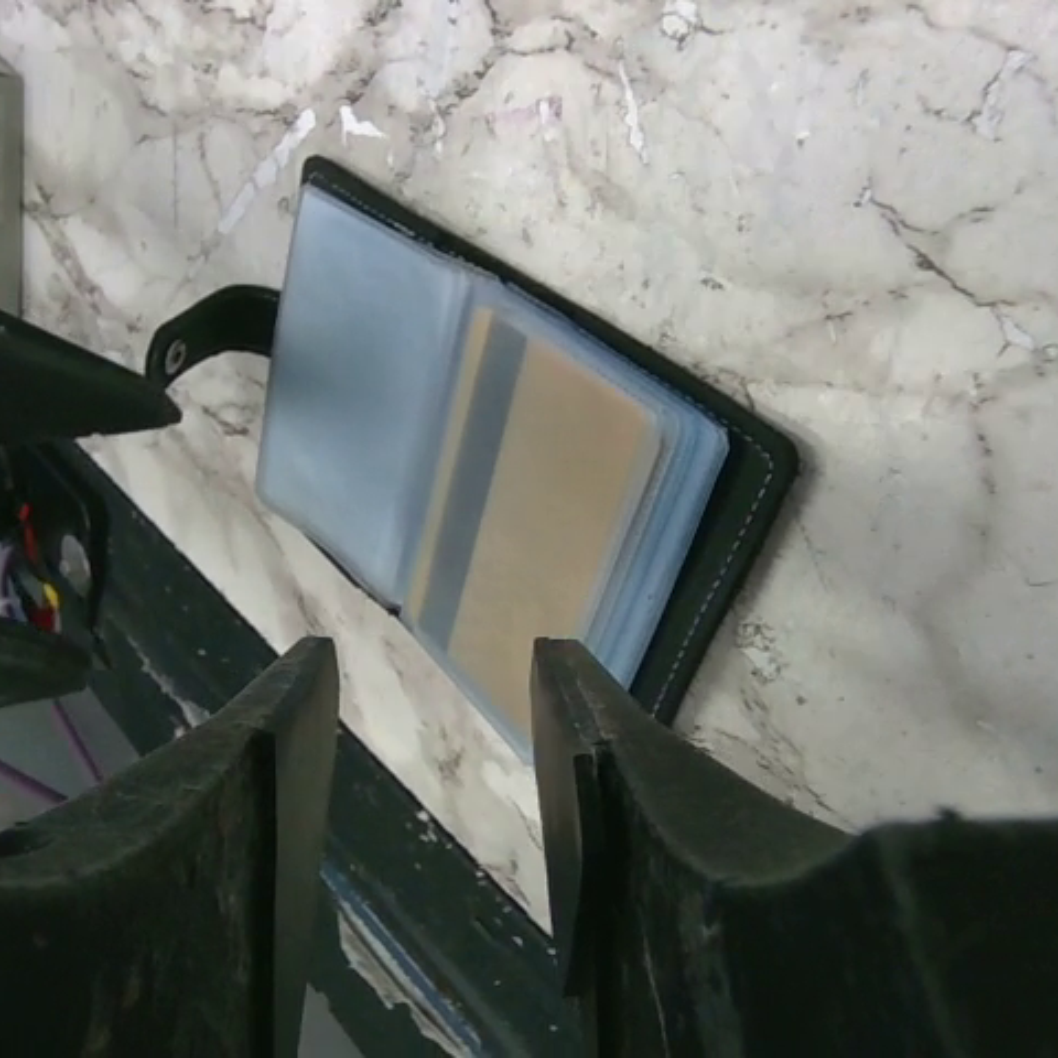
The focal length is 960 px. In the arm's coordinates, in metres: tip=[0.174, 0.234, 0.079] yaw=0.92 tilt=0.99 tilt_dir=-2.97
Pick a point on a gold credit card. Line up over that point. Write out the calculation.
Gold credit card: pixel (554, 439)
Spot straight below the gripper: (661, 576)
Error right in the picture ≈ -0.028 m
Error up in the picture ≈ 0.024 m
Picture right, in the arm's axes = (cos(yaw), sin(yaw)) = (cos(0.92), sin(0.92)) = (0.606, 0.796)
Picture up, in the arm's axes = (-sin(yaw), cos(yaw)) = (-0.796, 0.606)
Move = error right · picture right + error up · picture up = -0.028 · (0.606, 0.796) + 0.024 · (-0.796, 0.606) = (-0.036, -0.008) m
Goal = tip + move = (0.174, 0.234) + (-0.036, -0.008) = (0.138, 0.226) m
Length of the move = √((-0.036)² + (-0.008)²) = 0.037 m
Lined up already (within 0.02 m)? 0.037 ≥ 0.02, so no
